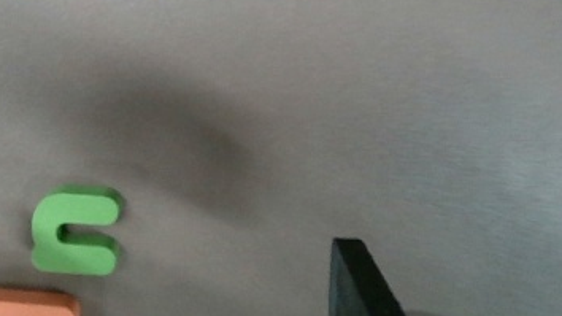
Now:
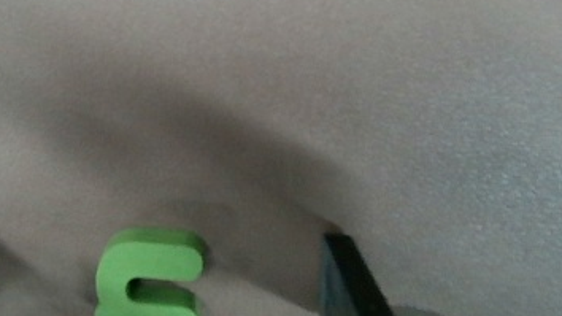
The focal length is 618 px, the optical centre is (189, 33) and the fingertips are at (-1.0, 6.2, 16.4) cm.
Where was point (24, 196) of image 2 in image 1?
out of view
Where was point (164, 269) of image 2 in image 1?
[87, 215]
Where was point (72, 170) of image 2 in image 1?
[16, 139]
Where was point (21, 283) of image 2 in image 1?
out of view
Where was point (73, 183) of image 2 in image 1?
[16, 148]
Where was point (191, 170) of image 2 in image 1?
[109, 136]
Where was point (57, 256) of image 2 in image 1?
[1, 206]
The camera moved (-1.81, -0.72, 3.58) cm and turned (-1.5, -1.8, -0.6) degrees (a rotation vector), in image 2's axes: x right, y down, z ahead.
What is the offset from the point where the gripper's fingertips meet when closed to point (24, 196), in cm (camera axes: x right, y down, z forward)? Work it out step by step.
Same point in image 1: out of view, so can't triangulate
Depth by eye ≈ 14.6 cm
Right of the camera = (x - centre x) × depth / focal length = (24 - 189) × 14.6 / 618 = -3.9 cm
Down from the camera = (y - centre y) × depth / focal length = (196 - 33) × 14.6 / 618 = 3.9 cm
From the fingertips = (right, down, depth) - fingertips = (-3.9, 3.9, 14.6) - (-1.0, 6.2, 16.4) = (-2.9, -2.3, -1.8) cm
Between the fingers? no
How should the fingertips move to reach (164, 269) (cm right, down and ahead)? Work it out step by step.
Same point in image 1: (87, 215)
Lens distortion: small
Without the rotation = (87, 215) rotated by (1.5, 1.8, 0.6) degrees = (106, 196)
Parallax in y = 196 - 269 = -73 px
Pixels from centre = 196 - 33 = 163 px
Depth = (focal length × move down - pixels from centre × move ahead) / parallax = (618 × (-0.72) - 163 × 3.58) / (-73) = (-444.96 - 583.54) / (-73) = -1028.5 / (-73) = 14.1 cm
Right of the camera = (x - centre x) × depth / focal length = (164 - 189) × 14.1 / 618 = -0.6 cm
Down from the camera = (y - centre y) × depth / focal length = (269 - 33) × 14.1 / 618 = 5.4 cm
From the fingertips = (right, down, depth) - fingertips = (-0.6, 5.4, 14.1) - (-1.0, 6.2, 16.4) = (0.4, -0.8, -2.3) cm
Between the fingers? maybe
